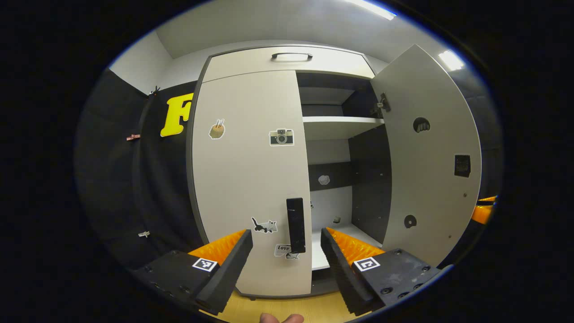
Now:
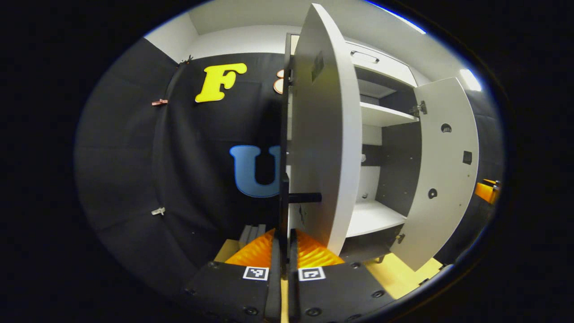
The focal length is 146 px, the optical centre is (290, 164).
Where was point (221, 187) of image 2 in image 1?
[191, 214]
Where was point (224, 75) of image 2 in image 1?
[183, 106]
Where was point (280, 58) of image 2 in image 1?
hidden
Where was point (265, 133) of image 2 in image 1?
hidden
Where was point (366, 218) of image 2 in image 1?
hidden
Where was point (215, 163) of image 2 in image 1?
[182, 192]
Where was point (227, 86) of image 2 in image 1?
[185, 118]
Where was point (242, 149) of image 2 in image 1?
hidden
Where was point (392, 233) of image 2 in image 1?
hidden
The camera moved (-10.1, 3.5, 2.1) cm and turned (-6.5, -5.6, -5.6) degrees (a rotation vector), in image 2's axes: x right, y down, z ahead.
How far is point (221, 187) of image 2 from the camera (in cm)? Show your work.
Match in image 1: (191, 214)
Lens distortion: too large to triangulate
Depth ≈ 42.9 cm
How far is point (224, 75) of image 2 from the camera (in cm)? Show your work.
Match in image 1: (183, 106)
Lens distortion: too large to triangulate
Depth ≈ 36.7 cm
